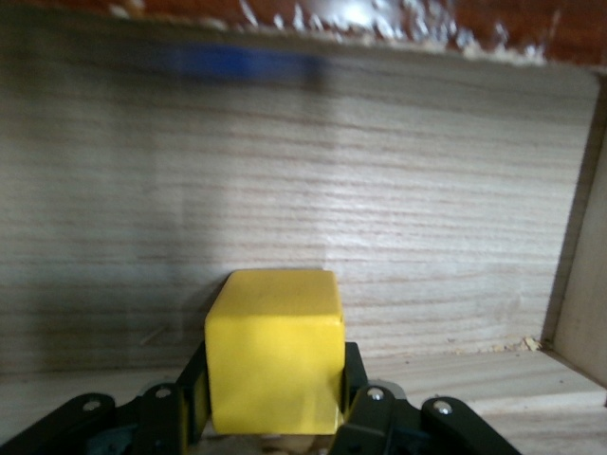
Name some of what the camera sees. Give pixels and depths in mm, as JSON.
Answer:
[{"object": "pale wood floor", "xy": [332, 171], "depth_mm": 174}, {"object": "block", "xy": [276, 346], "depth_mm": 131}]

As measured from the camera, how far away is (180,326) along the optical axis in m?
0.176

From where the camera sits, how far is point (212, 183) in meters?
0.165

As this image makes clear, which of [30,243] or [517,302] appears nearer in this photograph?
[30,243]

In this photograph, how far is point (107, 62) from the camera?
14.8cm

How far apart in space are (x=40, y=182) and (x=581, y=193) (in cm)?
26.8

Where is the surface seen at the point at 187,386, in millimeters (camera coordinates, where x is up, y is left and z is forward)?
(-53, 40, 124)

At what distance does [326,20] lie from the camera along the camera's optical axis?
0.257ft

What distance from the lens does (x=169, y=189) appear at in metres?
0.162

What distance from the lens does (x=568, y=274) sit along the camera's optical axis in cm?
21.1

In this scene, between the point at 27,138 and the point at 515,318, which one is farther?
the point at 515,318

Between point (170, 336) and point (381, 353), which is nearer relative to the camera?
point (170, 336)

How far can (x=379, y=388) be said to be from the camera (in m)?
0.116

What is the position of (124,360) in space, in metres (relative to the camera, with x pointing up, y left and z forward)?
(-0.063, 0.087, 0.174)

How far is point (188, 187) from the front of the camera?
164mm

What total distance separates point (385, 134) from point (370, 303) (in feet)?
0.284

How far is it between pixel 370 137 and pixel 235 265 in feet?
0.290

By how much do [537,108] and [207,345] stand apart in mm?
194
